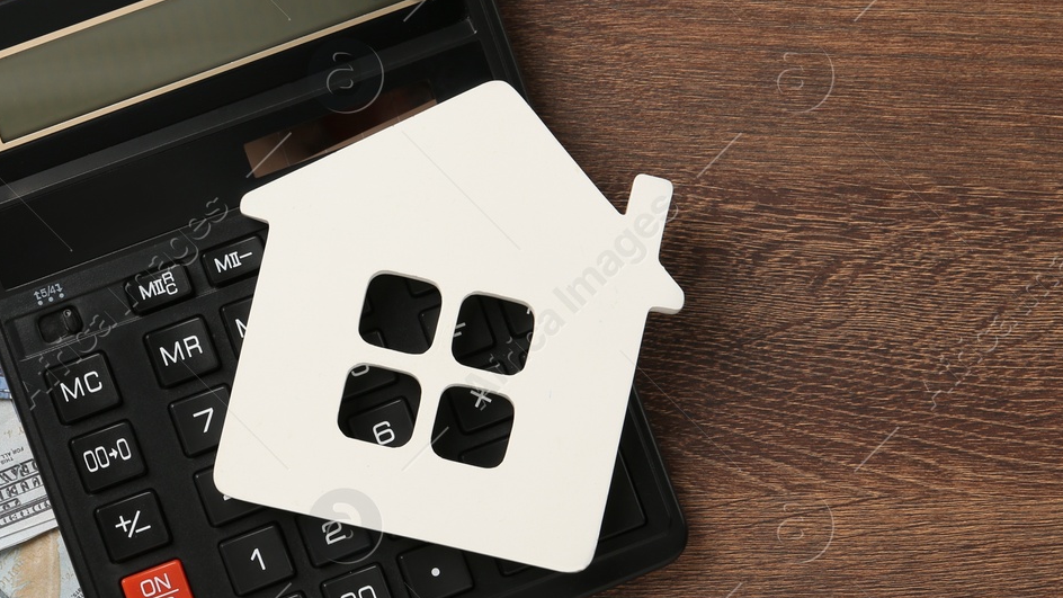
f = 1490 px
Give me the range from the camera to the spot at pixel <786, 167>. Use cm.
Estimated at 41.4 cm.
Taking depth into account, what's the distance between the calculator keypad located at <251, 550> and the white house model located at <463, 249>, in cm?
Around 9.5 cm, point to point.
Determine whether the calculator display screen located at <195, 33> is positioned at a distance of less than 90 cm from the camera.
Yes
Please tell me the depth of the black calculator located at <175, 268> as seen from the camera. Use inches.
Looks like 15.3 in.
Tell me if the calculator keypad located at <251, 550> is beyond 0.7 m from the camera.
No
